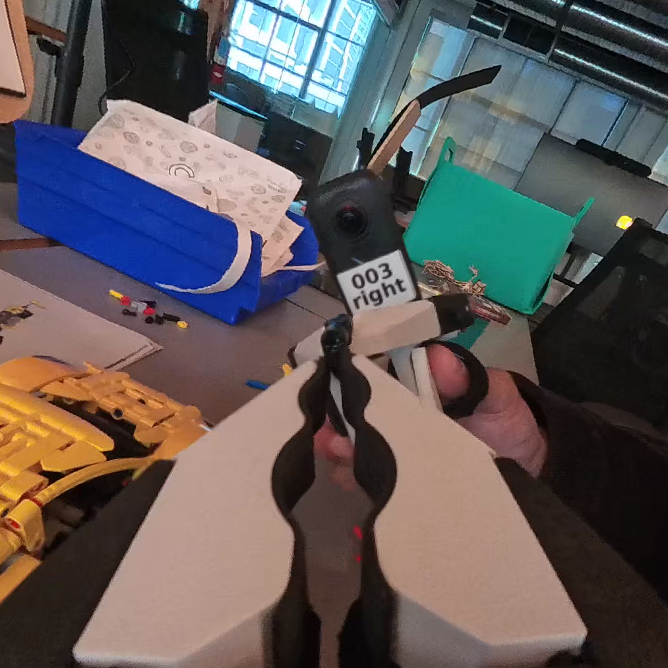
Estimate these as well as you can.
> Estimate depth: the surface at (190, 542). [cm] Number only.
7.5
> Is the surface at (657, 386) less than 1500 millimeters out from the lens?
Yep
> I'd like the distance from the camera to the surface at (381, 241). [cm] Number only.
30.6
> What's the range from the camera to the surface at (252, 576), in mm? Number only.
69
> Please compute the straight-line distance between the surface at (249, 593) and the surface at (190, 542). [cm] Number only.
1.3
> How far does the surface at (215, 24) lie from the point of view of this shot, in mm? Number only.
4269
